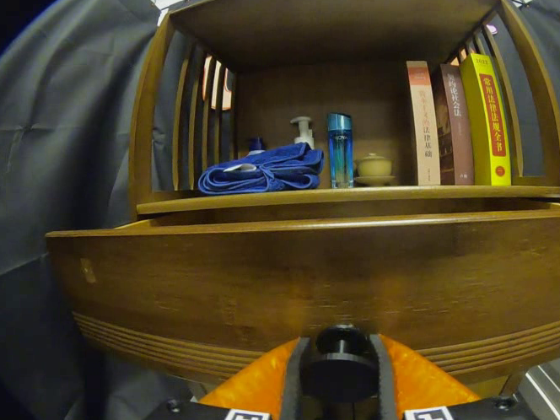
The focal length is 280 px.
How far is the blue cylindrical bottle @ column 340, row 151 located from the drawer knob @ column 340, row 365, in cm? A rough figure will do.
55
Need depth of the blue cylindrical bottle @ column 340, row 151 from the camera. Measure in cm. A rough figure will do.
60
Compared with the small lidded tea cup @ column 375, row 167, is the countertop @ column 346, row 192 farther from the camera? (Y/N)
N
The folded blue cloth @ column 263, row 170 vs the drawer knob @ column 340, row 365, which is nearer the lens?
drawer knob
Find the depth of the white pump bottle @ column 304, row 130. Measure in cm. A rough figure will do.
64
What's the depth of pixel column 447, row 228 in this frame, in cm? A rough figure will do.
13
